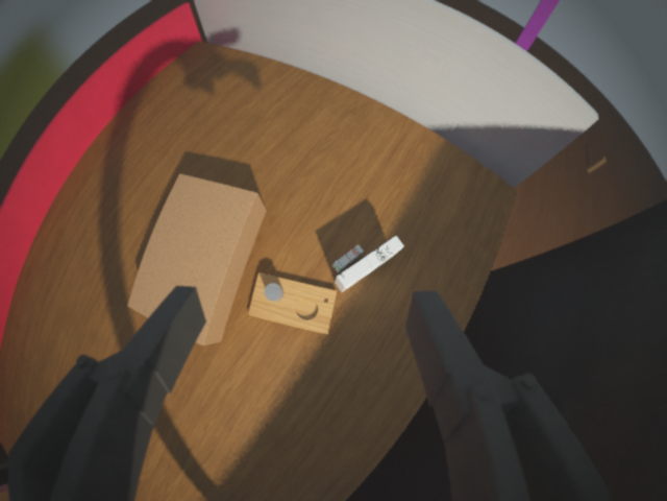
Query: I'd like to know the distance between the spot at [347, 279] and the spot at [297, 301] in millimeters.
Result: 98
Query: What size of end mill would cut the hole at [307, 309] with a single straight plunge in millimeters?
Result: 35
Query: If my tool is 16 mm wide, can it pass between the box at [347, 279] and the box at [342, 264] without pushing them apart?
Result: No.
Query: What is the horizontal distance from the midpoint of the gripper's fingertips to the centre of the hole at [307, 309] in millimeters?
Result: 18
